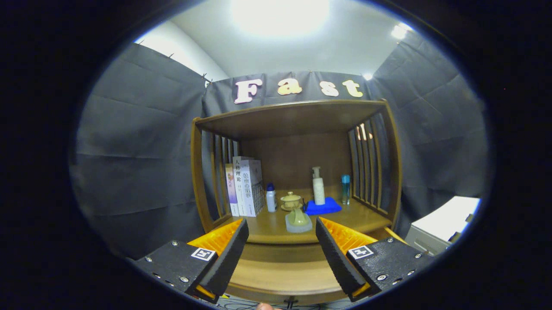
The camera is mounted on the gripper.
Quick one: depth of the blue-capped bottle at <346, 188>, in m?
It's about 0.532 m away.
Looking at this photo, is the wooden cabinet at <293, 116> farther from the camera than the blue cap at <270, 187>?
no
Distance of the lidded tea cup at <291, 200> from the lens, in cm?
The camera is 52.3 cm from the lidded tea cup at <291, 200>.
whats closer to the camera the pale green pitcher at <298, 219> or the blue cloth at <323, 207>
The pale green pitcher is nearer.
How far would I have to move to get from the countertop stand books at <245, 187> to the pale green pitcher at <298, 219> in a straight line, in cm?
Roughly 23.2 cm in a straight line.
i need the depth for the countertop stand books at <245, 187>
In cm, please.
Close to 49.6 cm.
